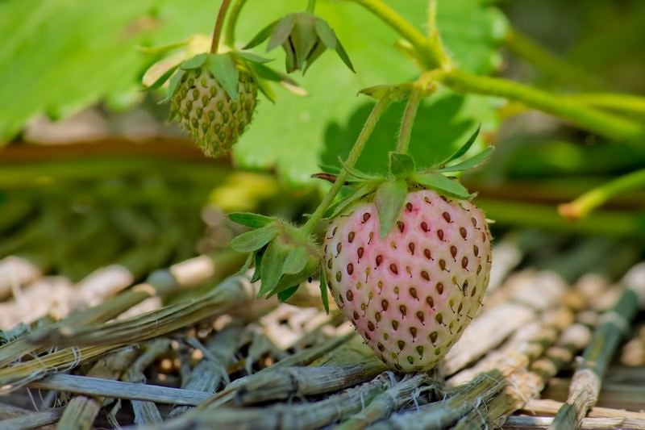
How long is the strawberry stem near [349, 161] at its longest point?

Approximately 2.8 cm

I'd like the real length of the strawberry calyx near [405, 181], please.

Approximately 2.9 cm

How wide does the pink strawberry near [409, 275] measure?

Approximately 2.7 cm

